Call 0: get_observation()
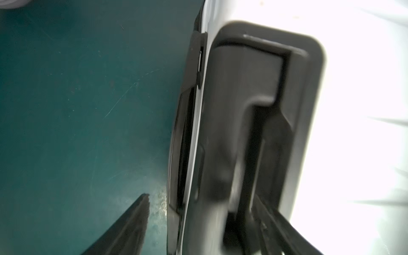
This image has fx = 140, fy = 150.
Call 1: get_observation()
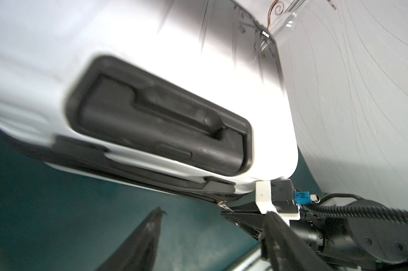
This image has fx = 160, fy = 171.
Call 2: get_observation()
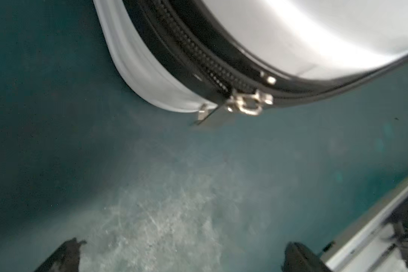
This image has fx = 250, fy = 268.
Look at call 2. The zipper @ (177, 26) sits 81 mm from the gripper's fingertips.
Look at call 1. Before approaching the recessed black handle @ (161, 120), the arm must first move 50 mm to the left and 33 mm up.
